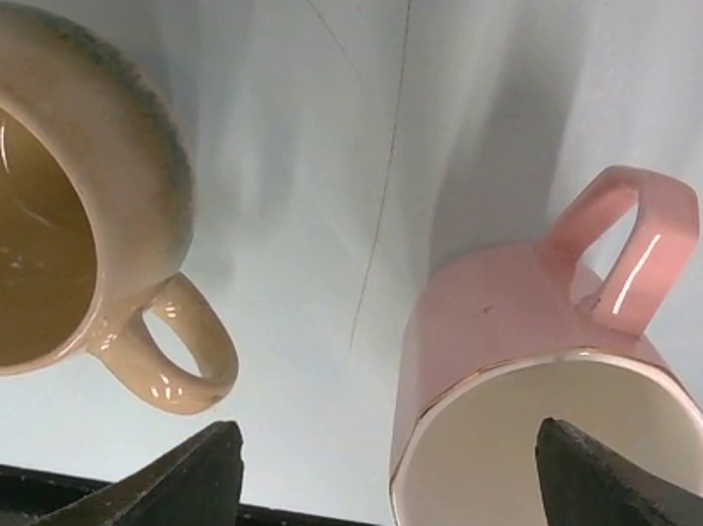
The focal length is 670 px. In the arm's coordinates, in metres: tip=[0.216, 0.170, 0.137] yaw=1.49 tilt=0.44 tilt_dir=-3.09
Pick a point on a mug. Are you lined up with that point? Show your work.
Mug: pixel (14, 170)
Going straight down, the gripper lands at: (410, 264)
Error right in the picture ≈ -0.139 m
Error up in the picture ≈ 0.039 m
Picture right, in the arm's axes = (cos(yaw), sin(yaw)) = (cos(1.49), sin(1.49)) = (0.081, 0.997)
Picture up, in the arm's axes = (-sin(yaw), cos(yaw)) = (-0.997, 0.081)
Move = error right · picture right + error up · picture up = -0.139 · (0.081, 0.997) + 0.039 · (-0.997, 0.081) = (-0.050, -0.135) m
Target = tip + move = (0.216, 0.170) + (-0.050, -0.135) = (0.166, 0.035) m
Length of the move = √((-0.050)² + (-0.135)²) = 0.144 m
Lined up (within 0.02 m)? 0.144 ≥ 0.02, so no
